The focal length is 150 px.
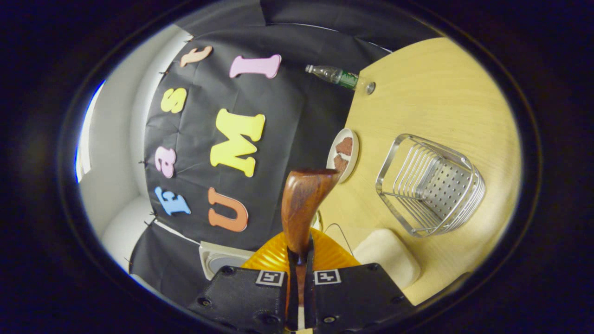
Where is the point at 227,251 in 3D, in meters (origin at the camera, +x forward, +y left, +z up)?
(0.313, 0.193, -0.250)

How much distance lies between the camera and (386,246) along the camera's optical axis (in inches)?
7.53

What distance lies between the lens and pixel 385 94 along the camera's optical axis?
0.315 meters

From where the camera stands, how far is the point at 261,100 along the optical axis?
645mm

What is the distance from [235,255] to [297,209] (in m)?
0.373

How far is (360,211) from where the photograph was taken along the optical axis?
0.336m

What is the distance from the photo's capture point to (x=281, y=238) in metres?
0.114

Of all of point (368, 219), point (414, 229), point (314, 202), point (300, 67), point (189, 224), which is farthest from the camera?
point (189, 224)

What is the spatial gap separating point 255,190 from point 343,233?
550 mm

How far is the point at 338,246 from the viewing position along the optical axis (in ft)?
0.324

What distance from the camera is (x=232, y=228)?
31.03 inches

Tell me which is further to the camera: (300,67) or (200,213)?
(200,213)

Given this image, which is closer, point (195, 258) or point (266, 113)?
point (266, 113)

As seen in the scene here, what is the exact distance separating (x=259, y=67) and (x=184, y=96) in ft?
1.798

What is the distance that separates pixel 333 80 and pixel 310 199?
17.17 inches

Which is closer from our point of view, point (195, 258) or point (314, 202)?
point (314, 202)

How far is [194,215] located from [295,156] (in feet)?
2.580

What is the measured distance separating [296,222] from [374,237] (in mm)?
237

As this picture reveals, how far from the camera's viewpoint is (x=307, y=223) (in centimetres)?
9.1

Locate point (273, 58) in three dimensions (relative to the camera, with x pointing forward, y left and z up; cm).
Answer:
(54.7, 12.7, 64.4)

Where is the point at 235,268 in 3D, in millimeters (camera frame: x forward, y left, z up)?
(61, 36, -63)

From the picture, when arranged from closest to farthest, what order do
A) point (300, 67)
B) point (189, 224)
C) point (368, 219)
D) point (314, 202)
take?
point (314, 202), point (368, 219), point (300, 67), point (189, 224)

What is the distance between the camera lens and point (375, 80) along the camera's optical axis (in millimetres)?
372
